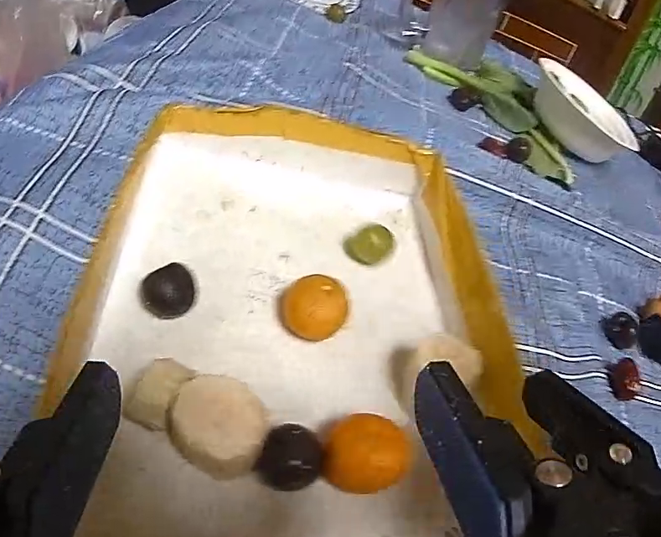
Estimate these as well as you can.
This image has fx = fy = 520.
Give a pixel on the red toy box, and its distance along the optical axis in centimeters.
This image doesn't seem to have a red toy box in it.
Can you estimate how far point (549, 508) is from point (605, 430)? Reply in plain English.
The distance of point (605, 430) from point (549, 508) is about 6.2 centimetres.
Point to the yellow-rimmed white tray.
(467, 247)
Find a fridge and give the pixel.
I don't see the fridge anywhere in the frame.
